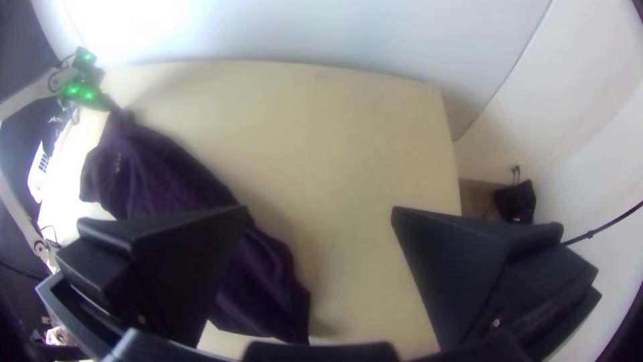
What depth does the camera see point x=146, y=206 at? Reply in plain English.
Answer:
0.344 metres.
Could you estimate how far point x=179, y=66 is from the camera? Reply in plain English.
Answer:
Maybe 0.553 metres.
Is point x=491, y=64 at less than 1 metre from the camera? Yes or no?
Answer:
Yes.
